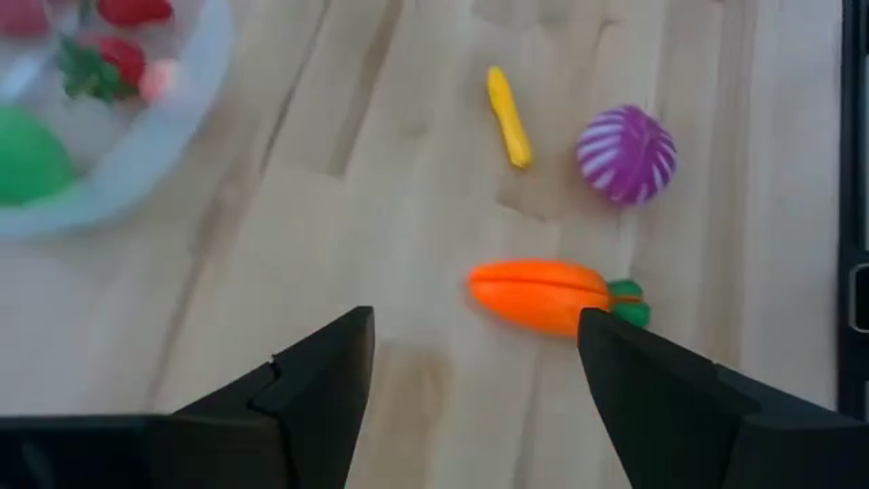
(1) How far does the hand need to go straight ahead to be even with the carrot @ (543, 295)? Answer in inches.
Solution: 3.9 inches
(2) Say whether the arm needs to shift left or right to align with the carrot @ (543, 295).
Solution: right
